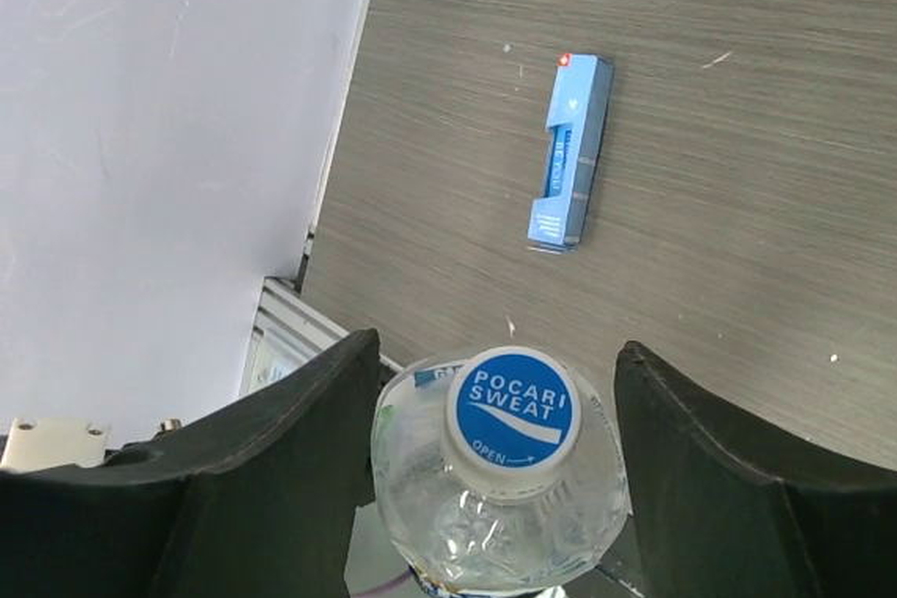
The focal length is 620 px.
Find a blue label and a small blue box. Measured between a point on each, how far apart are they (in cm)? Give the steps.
Blue label: pixel (514, 401), depth ≈ 13.4 cm
Small blue box: pixel (582, 91), depth ≈ 51.0 cm
Gap in the image plane ≈ 19.2 cm
Depth gap = 51.0 - 13.4 = 37.6 cm
Total distance = √(gap in the image plane² + depth gap²) = √(19.2² + 37.6²) = 42.2 cm
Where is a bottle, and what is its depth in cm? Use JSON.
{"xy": [500, 487], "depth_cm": 13.4}
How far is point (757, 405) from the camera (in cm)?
46.0
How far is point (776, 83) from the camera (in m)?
0.451
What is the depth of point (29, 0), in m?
0.536
